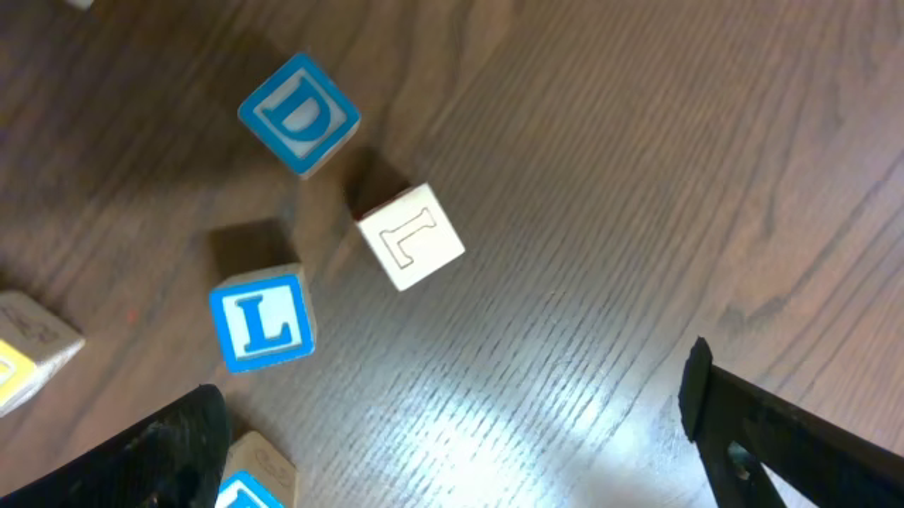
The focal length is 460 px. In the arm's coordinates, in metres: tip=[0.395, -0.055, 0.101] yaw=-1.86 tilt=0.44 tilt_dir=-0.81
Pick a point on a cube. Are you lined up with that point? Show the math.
Cube: at (406, 227)
Where the gripper would land: (390, 318)
Gap right in the picture ≈ 0.003 m
Gap up in the picture ≈ 0.039 m
Picture right, in the arm's axes = (cos(yaw), sin(yaw)) = (cos(-1.86), sin(-1.86)) = (-0.285, -0.958)
Picture up, in the arm's axes = (-sin(yaw), cos(yaw)) = (0.958, -0.285)
Move = gap right × picture right + gap up × picture up = 0.003 × (-0.285, -0.958) + 0.039 × (0.958, -0.285) = (0.037, -0.014) m
Goal = tip + move = (0.395, -0.055) + (0.037, -0.014) = (0.432, -0.069) m
Length of the move = √(0.037² + (-0.014)²) = 0.040 m
Lined up (within 0.02 m)? 0.040 ≥ 0.02, so no
